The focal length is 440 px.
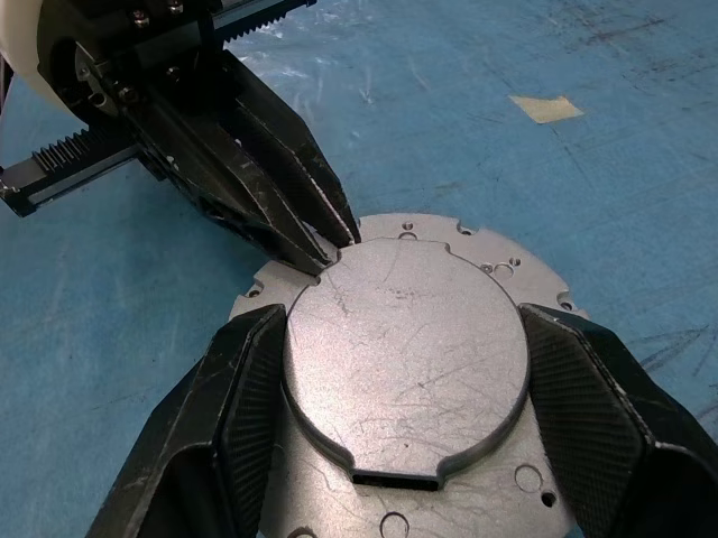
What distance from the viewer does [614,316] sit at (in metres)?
0.148

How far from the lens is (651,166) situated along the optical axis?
0.189m

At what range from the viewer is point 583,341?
3.06 inches

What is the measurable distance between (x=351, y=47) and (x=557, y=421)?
0.256 meters

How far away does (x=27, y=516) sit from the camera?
5.15 inches

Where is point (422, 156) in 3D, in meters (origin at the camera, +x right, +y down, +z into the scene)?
(0.030, -0.054, 0.205)

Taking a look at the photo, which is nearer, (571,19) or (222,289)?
(222,289)

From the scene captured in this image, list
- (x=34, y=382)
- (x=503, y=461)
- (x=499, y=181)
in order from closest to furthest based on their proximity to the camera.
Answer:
(x=503, y=461) < (x=34, y=382) < (x=499, y=181)

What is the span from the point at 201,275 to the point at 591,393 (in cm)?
14.7

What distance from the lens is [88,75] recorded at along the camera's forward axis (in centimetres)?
12.0

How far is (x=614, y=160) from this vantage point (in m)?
0.193

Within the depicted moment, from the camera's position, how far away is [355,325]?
3.87 inches

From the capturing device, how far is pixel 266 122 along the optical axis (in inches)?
4.82

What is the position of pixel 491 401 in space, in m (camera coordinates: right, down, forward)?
(0.026, 0.025, 0.086)

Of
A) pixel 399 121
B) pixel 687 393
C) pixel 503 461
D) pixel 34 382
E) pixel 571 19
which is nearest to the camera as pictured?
pixel 503 461

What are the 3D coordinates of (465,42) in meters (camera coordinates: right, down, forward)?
(0.065, -0.140, 0.265)

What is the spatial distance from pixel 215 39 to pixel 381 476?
125 mm

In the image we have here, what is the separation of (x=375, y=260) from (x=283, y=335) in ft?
0.096

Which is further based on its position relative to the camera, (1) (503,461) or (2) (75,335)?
(2) (75,335)

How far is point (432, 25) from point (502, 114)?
0.105 m

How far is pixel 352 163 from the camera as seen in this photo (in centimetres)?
20.7

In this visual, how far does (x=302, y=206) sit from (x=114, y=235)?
0.121 meters

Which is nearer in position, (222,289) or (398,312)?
(398,312)
